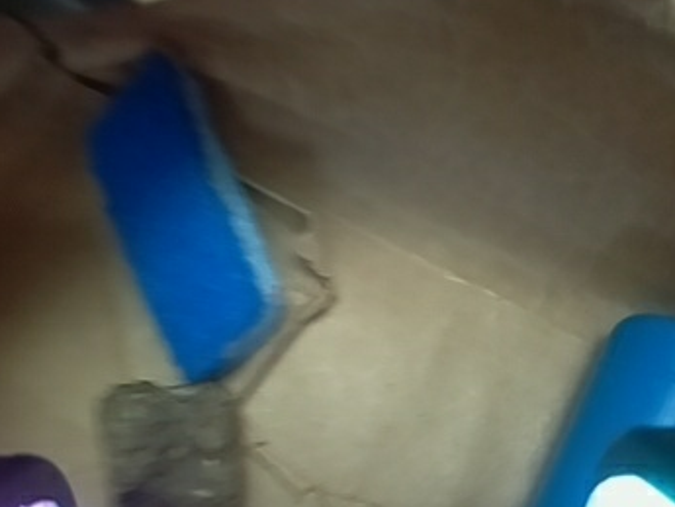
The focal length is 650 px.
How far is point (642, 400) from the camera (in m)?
0.131
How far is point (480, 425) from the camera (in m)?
0.154
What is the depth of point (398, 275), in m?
0.163
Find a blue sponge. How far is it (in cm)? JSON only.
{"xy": [175, 202], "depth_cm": 14.7}
